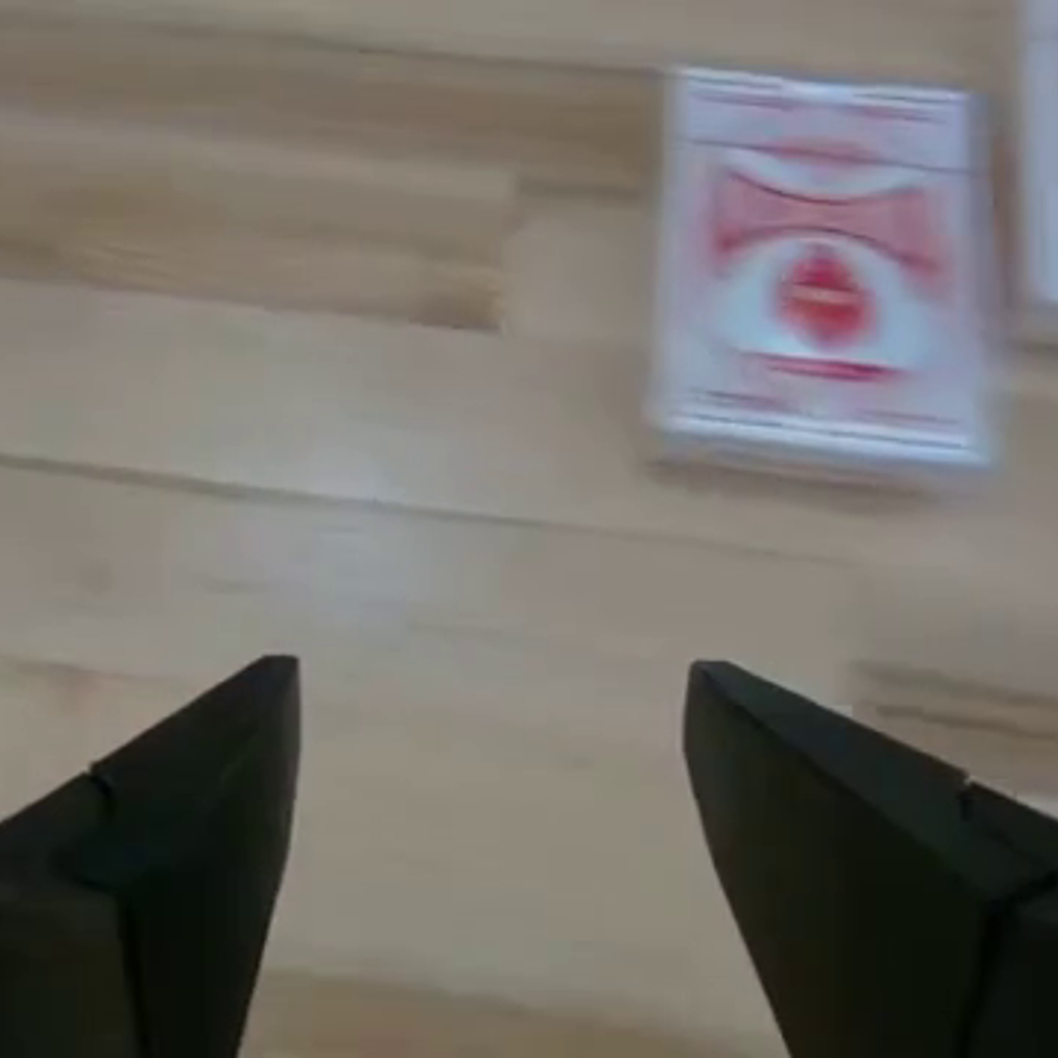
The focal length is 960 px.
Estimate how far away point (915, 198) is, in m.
0.207
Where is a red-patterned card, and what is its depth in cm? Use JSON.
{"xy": [827, 248], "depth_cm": 20.4}
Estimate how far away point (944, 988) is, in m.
0.063
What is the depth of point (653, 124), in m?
0.236
